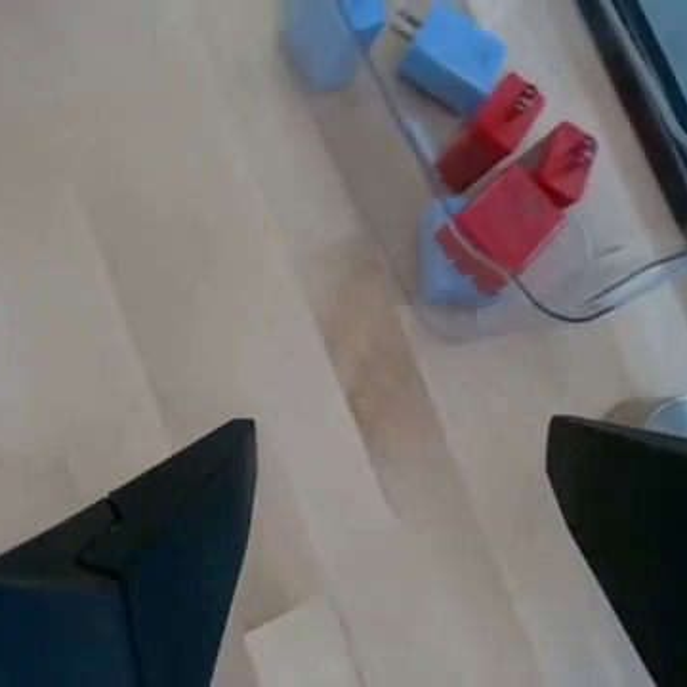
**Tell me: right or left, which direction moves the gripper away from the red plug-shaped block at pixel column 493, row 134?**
left

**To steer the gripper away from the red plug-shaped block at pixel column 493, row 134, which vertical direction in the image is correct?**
down

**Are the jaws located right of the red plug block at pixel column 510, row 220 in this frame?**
nope

